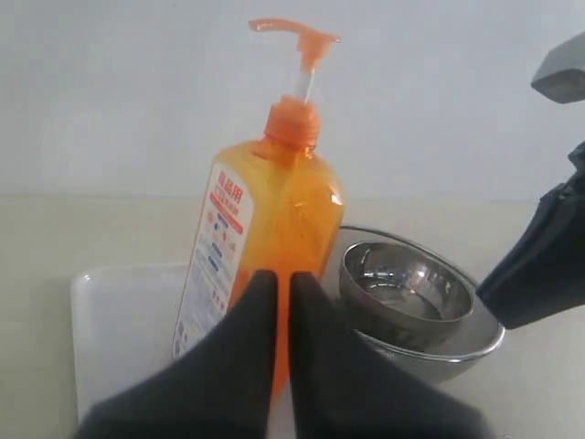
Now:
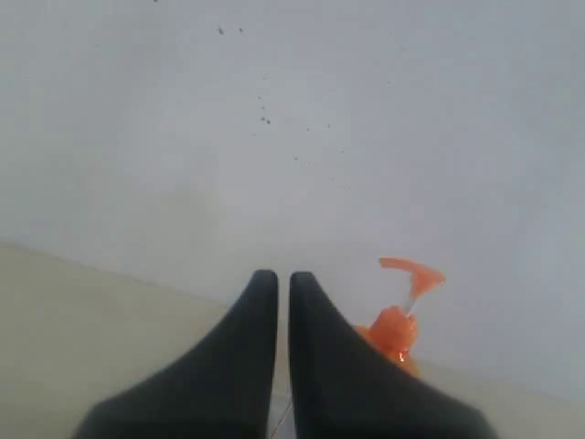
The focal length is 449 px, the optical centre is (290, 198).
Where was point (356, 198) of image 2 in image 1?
[215, 26]
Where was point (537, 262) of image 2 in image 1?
[422, 67]
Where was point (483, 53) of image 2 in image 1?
out of view
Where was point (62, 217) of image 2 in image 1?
out of view
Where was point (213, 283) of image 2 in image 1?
[66, 176]
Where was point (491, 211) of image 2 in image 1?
[369, 15]
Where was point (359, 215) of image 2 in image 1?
[225, 49]
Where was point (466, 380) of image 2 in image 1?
[373, 208]
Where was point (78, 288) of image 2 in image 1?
out of view
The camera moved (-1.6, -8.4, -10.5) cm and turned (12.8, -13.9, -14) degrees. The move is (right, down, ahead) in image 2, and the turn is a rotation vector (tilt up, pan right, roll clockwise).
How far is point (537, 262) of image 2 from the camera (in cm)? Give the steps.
Same point in image 1: (422, 67)
Lens distortion: small
Without the rotation = (422, 67) rotated by (-12.8, 13.9, 14) degrees = (564, 214)
Shift in y = 214 - 262 = -48 px
Pixels from centre = 214 - 198 = 16 px
Depth = (focal length · move down - pixels from centre · move ahead) / shift = (449 · (-8.4) - 16 · (-10.5)) / (-48) = (-3771.6 - (-168)) / (-48) = -3603.6 / (-48) = 75.1 cm
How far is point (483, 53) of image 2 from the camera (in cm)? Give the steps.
Same point in image 1: out of view, so can't triangulate
Depth by eye ≈ 63.2 cm
